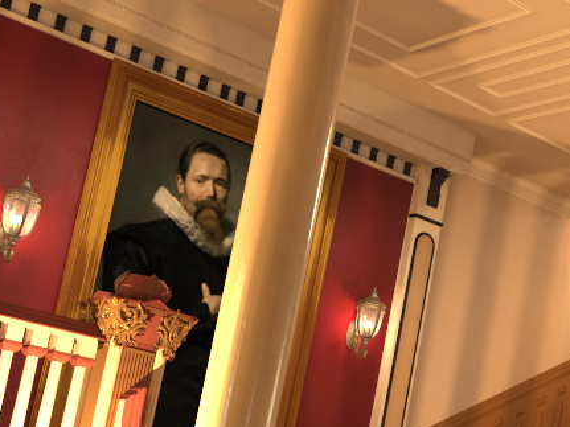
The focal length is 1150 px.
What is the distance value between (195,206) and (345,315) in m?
1.94

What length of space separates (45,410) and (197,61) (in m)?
5.14

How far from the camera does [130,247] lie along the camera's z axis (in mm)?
10224

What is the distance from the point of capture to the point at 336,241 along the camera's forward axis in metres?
11.5

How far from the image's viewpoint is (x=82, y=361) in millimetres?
6070

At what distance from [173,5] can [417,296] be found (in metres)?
3.81

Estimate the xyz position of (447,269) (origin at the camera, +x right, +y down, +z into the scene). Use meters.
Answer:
(1.80, 0.61, 12.54)

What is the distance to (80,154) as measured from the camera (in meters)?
10.1

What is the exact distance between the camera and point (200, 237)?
1060 cm

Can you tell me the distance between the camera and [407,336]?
38.4 ft

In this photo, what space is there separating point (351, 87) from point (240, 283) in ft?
20.6

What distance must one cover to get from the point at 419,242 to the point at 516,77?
226 centimetres

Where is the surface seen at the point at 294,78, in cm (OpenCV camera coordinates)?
(5, -61, 539)

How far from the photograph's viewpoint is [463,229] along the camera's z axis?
12.7 metres

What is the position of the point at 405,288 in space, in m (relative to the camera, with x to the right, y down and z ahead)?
(1.25, 0.77, 11.74)

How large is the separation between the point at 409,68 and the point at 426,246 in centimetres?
208

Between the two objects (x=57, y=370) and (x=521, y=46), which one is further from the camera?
(x=521, y=46)

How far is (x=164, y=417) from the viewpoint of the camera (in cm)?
1022

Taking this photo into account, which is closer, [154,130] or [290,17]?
[290,17]

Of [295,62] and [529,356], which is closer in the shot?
[295,62]

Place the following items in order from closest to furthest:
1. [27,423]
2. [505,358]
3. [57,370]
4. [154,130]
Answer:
[57,370] < [27,423] < [154,130] < [505,358]

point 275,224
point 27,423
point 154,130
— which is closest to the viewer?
point 275,224

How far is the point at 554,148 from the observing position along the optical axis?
39.4ft
